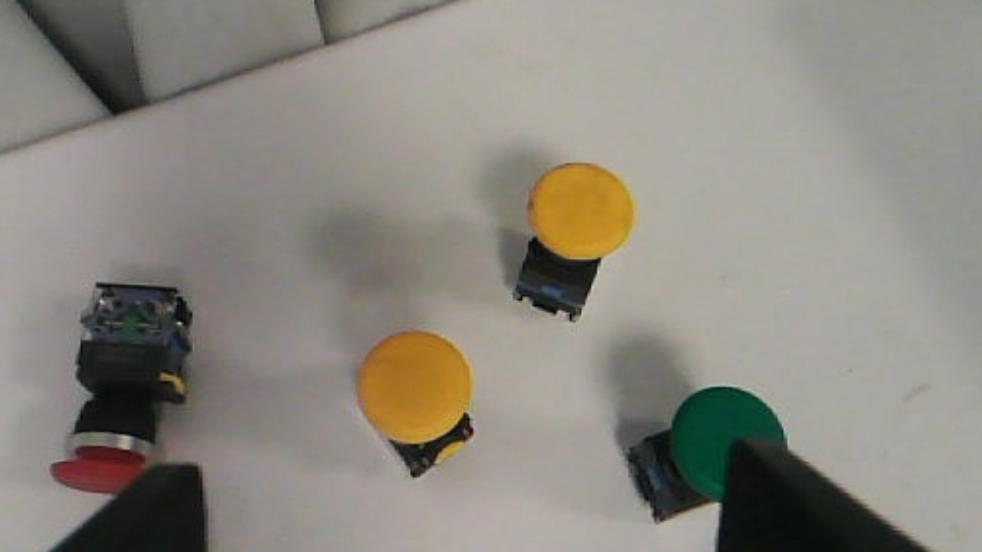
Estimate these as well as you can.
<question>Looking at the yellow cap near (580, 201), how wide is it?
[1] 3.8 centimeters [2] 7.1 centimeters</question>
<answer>1</answer>
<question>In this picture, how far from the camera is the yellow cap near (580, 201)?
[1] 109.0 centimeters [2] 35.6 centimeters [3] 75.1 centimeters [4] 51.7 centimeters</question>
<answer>2</answer>
